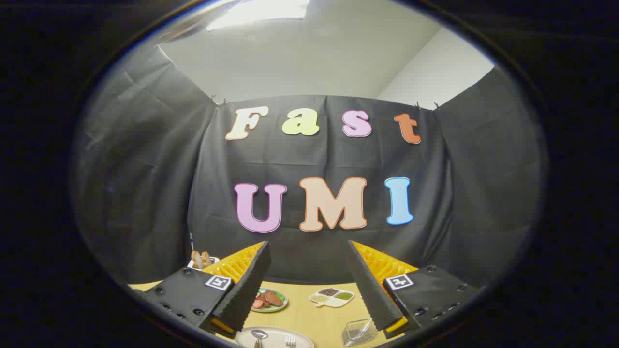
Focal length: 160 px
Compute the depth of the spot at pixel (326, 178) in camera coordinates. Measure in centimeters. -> About 88.3 centimetres
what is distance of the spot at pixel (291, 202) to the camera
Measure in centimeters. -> About 83.6 centimetres
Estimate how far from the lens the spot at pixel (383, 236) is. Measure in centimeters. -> About 75.5 centimetres
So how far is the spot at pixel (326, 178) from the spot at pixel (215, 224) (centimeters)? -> About 73.9 centimetres
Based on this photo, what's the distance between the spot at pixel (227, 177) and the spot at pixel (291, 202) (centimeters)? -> About 44.5 centimetres
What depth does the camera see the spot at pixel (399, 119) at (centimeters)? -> About 97.7 centimetres
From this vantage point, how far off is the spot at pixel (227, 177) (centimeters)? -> About 88.5 centimetres
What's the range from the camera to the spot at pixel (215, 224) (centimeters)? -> About 78.4 centimetres
